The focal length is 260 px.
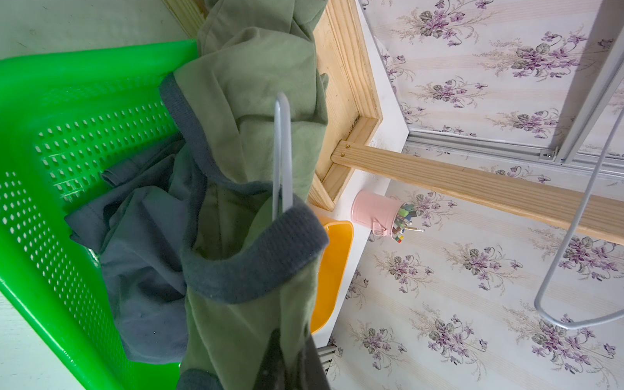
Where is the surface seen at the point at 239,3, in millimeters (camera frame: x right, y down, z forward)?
(-61, -148, 211)

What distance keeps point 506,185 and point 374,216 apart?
309 mm

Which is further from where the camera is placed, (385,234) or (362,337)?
(362,337)

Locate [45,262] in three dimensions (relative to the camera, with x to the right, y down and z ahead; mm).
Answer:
(-199, 47, 179)

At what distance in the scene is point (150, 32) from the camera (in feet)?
0.825

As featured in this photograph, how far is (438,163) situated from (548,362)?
0.594m

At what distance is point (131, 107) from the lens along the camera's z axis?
253 mm

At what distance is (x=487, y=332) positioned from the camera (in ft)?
2.427

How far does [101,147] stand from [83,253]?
101 millimetres

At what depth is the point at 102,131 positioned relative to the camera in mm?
238

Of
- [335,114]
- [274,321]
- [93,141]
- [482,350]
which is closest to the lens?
[274,321]

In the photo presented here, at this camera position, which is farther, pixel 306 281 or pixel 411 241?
pixel 411 241

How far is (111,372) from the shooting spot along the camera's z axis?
0.216 m

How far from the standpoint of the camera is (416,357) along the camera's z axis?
795 millimetres

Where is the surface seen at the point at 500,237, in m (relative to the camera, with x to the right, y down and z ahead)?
(0.531, 0.112, 0.788)

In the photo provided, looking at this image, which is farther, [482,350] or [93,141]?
[482,350]

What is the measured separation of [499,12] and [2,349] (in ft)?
2.620

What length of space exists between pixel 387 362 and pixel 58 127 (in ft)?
3.052

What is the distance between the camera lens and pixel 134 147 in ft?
0.855

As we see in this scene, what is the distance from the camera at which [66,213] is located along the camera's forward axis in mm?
230

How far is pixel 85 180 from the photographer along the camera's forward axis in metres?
0.235

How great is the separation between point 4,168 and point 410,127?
97.6cm

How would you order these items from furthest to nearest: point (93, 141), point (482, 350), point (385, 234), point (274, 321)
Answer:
point (482, 350)
point (385, 234)
point (93, 141)
point (274, 321)
